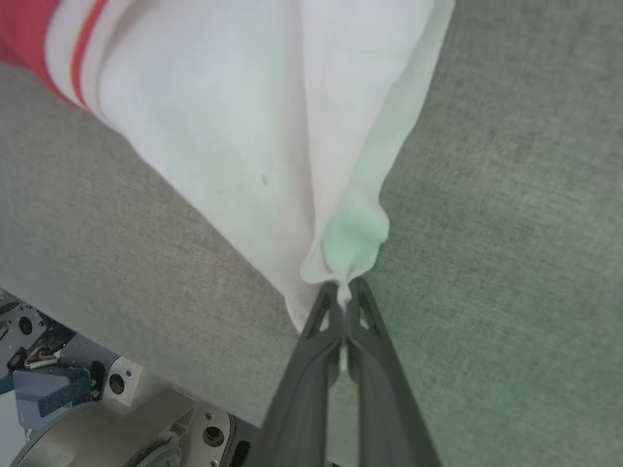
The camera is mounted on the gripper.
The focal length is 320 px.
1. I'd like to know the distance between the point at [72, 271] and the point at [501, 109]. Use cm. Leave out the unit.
17.8
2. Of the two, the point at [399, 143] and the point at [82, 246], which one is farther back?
point at [82, 246]
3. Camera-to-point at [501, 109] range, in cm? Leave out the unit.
8.8
